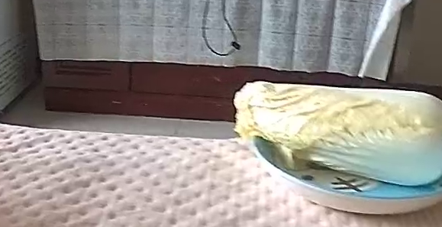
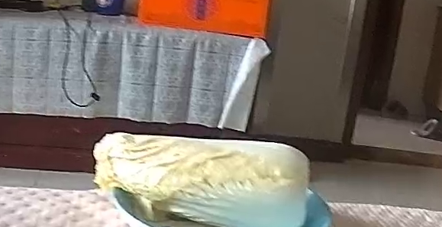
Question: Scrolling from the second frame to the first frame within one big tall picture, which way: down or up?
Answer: down

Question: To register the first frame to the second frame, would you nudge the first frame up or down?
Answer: down

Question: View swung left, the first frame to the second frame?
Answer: no

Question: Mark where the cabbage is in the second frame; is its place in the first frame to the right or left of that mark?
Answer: right

